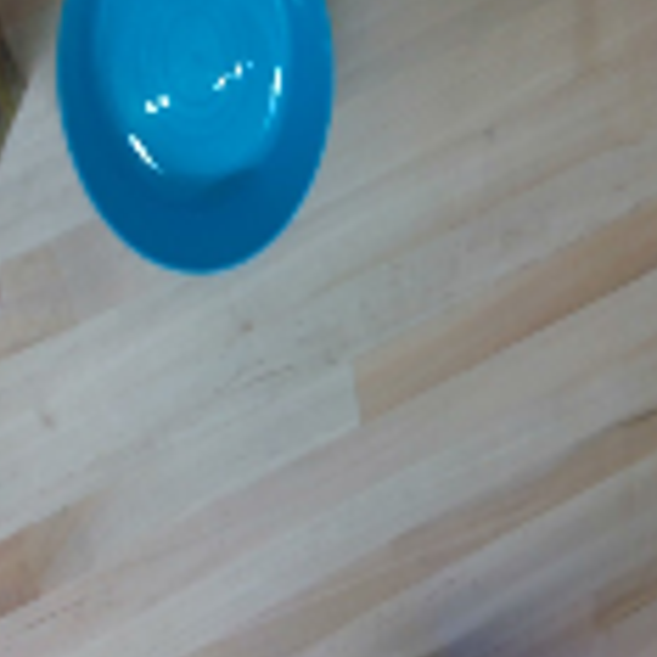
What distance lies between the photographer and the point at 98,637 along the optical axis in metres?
0.446

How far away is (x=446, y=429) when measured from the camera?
17.91 inches

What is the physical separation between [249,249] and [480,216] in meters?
0.145

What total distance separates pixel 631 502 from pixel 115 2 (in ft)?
1.392

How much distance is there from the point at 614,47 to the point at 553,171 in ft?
0.197

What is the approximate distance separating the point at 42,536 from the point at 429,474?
9.57 inches

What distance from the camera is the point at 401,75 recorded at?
1.250ft

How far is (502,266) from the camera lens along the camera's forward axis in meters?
0.427

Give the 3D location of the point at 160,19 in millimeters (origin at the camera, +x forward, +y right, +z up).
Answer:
(356, -86, 118)

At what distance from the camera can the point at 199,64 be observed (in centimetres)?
36.5

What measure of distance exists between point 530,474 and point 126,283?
28.6 cm

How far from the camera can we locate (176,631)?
0.458m

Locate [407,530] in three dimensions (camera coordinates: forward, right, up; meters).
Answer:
(0.473, 0.053, -0.103)

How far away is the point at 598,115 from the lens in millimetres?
409

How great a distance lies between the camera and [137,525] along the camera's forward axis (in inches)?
16.85

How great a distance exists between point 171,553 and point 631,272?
32.2 cm

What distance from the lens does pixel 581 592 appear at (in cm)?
52.8

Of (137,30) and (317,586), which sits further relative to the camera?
(317,586)

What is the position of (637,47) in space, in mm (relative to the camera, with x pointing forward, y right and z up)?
(401, 177, 121)

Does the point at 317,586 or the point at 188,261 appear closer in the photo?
the point at 188,261
